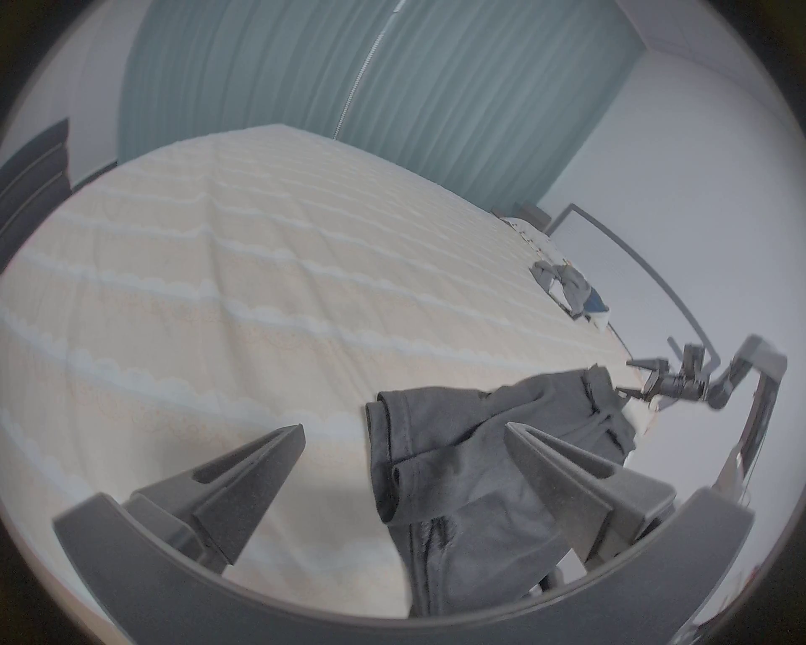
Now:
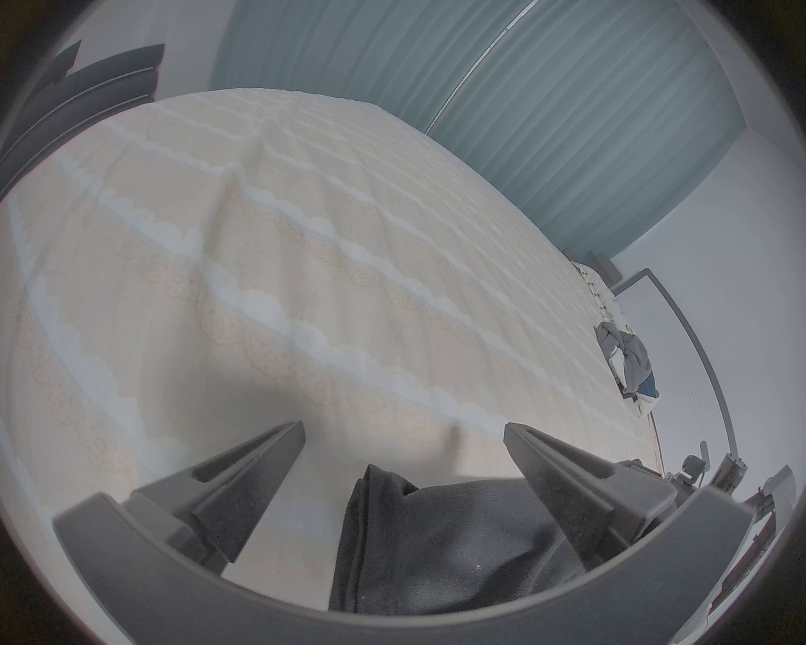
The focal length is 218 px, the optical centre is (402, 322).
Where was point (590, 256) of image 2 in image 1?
[517, 207]
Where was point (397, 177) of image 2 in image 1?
[323, 196]
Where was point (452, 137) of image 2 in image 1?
[361, 135]
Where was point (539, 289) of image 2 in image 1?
[464, 252]
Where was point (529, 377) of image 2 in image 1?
[464, 317]
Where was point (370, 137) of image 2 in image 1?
[289, 164]
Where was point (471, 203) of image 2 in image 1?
[390, 197]
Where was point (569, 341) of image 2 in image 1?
[501, 285]
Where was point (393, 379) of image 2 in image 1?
[362, 335]
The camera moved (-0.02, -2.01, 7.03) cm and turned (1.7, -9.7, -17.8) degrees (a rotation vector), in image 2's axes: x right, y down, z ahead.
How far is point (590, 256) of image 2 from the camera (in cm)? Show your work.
In image 1: (517, 207)
Lens distortion: too large to triangulate
Depth ≈ 142.4 cm
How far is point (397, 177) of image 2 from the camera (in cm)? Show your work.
In image 1: (323, 196)
Lens distortion: too large to triangulate
Depth ≈ 27.1 cm
